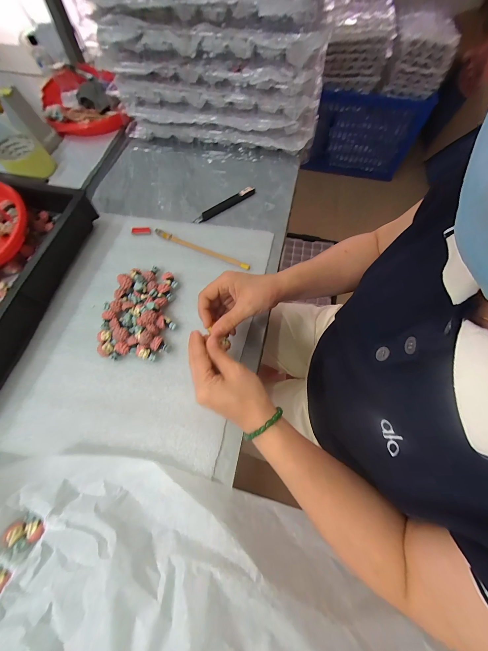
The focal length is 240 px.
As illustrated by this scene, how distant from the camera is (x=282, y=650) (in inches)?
8.27

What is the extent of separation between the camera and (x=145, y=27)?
0.384m

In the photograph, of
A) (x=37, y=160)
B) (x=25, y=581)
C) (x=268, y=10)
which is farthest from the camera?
(x=37, y=160)

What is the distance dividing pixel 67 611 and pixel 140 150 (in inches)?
28.85

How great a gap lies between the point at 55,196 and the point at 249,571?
0.593 m

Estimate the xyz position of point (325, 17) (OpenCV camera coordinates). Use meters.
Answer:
(0.124, -0.470, 0.362)

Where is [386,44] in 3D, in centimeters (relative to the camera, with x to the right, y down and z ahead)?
(72.6, -143.3, 121.0)

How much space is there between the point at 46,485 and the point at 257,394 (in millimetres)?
263

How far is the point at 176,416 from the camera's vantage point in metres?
0.314

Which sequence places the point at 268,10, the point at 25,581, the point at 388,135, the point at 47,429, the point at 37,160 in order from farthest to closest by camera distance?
the point at 388,135 → the point at 37,160 → the point at 268,10 → the point at 47,429 → the point at 25,581

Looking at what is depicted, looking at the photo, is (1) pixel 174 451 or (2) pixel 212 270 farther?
(2) pixel 212 270

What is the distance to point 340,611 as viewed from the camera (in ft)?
0.770

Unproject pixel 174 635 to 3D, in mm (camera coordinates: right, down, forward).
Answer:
(-63, 277, 212)

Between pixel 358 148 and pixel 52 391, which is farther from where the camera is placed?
pixel 358 148

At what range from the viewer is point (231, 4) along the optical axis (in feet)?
1.134

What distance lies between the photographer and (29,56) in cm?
61.3

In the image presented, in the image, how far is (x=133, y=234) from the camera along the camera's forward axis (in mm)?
434

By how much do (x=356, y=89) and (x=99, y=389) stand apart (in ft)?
6.348

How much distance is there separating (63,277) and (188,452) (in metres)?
0.379

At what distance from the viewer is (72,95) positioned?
578 millimetres

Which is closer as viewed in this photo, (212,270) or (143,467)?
(143,467)

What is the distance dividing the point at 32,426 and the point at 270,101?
0.640 meters

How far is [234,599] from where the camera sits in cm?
22.7
